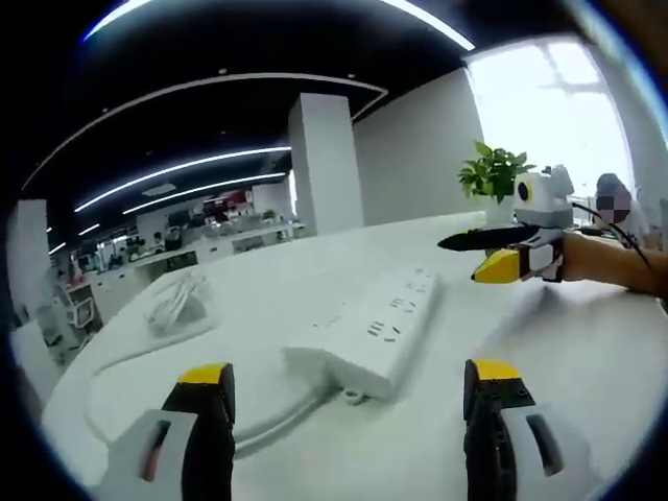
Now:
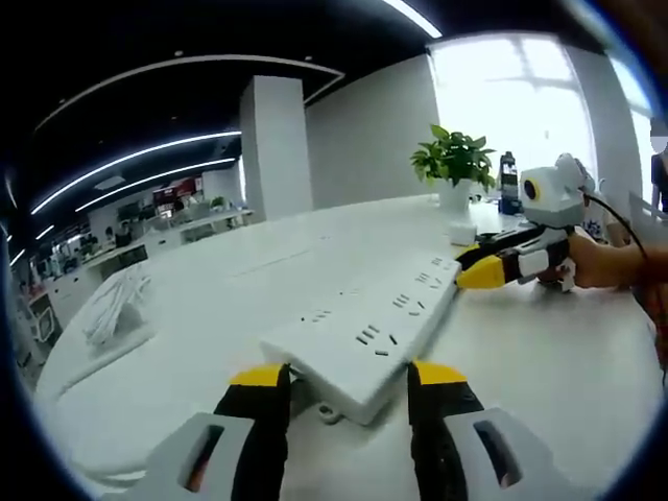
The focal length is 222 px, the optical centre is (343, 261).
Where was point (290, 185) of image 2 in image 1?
[341, 201]
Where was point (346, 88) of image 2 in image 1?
[390, 104]
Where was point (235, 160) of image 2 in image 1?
[285, 174]
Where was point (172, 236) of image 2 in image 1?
[224, 244]
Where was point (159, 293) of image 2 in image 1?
[220, 292]
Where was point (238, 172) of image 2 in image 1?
[289, 187]
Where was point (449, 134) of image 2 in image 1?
[492, 151]
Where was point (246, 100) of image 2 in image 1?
[294, 117]
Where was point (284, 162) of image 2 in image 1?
[334, 178]
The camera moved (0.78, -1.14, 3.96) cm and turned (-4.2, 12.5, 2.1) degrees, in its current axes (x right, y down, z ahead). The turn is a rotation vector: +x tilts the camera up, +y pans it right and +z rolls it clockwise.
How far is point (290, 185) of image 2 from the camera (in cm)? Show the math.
Match in image 1: (341, 201)
Lens distortion: small
With the camera's turn undone = (341, 201) rotated by (4.2, -12.5, -2.1) degrees = (288, 182)
Disparity in y = 182 - 185 = -3 px, too small to triangulate
Depth by eye: about 284.7 cm
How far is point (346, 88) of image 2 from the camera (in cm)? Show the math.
Match in image 1: (390, 104)
Lens distortion: too large to triangulate
Depth by eye: about 244.2 cm
